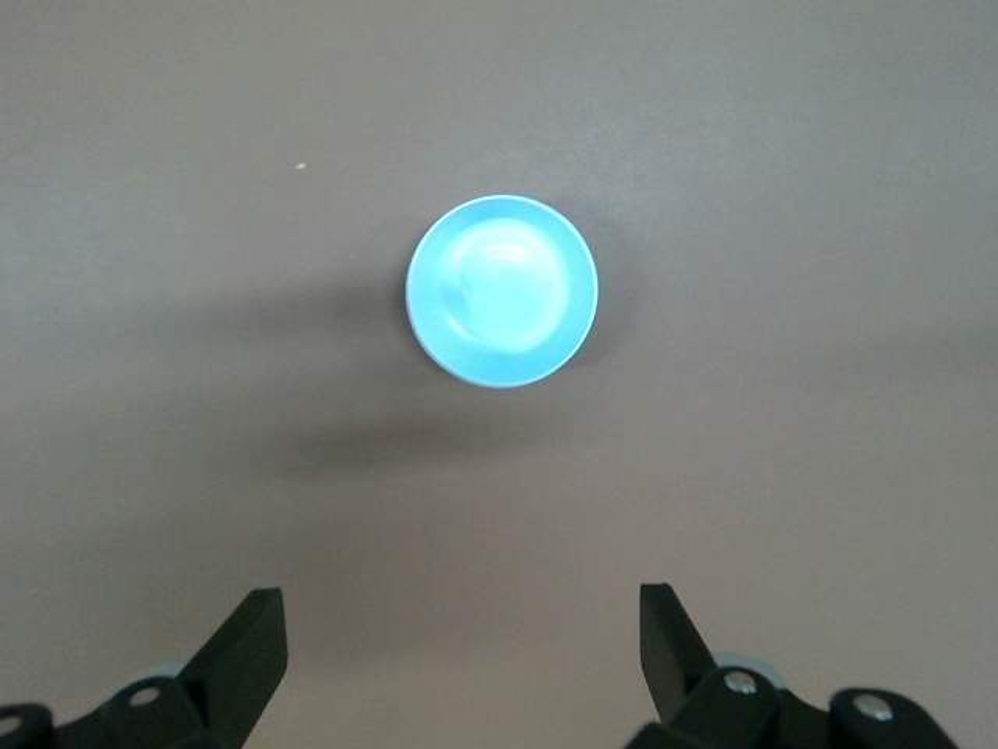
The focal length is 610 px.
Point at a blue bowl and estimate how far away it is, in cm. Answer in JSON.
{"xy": [501, 284], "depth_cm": 42.0}
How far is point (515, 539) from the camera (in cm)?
46.6
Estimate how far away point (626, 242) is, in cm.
41.5
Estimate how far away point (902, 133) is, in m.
0.398
